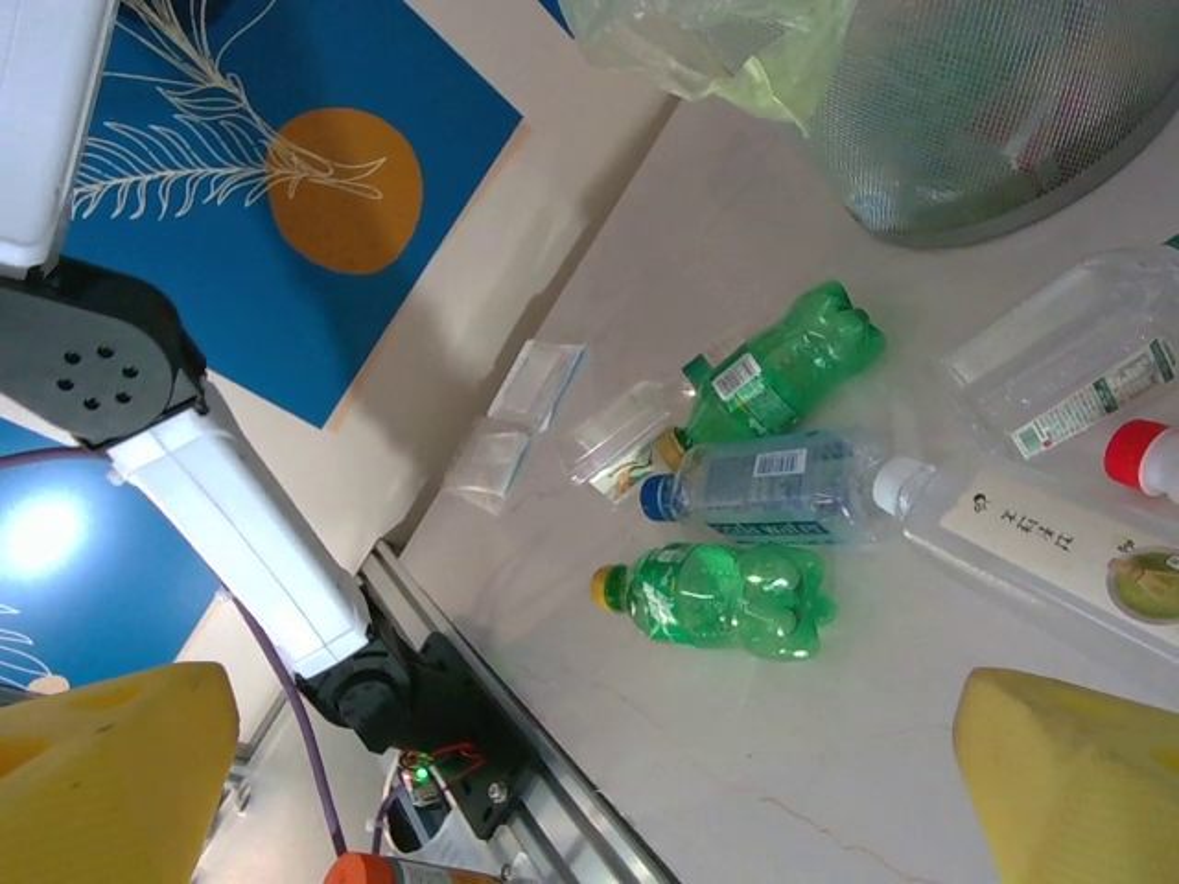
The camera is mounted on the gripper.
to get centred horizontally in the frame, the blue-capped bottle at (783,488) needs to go left.
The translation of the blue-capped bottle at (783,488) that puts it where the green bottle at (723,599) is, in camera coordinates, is 34 mm left, 59 mm down and 5 mm back.
